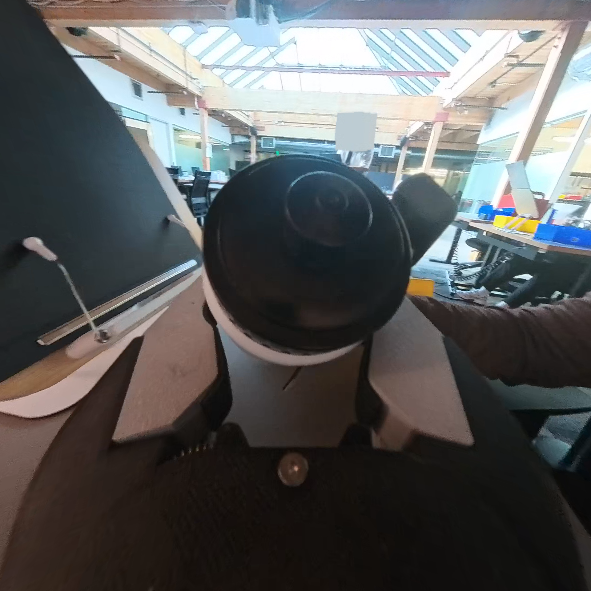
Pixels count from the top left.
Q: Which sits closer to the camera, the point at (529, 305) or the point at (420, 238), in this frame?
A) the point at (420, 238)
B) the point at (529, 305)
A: A
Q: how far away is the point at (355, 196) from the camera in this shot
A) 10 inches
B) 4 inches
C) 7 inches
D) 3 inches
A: D
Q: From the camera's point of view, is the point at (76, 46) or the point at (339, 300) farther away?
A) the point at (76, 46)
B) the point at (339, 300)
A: A
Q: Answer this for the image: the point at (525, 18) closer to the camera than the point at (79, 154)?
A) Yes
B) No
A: B
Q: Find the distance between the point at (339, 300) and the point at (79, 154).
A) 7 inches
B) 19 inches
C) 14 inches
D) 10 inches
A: C
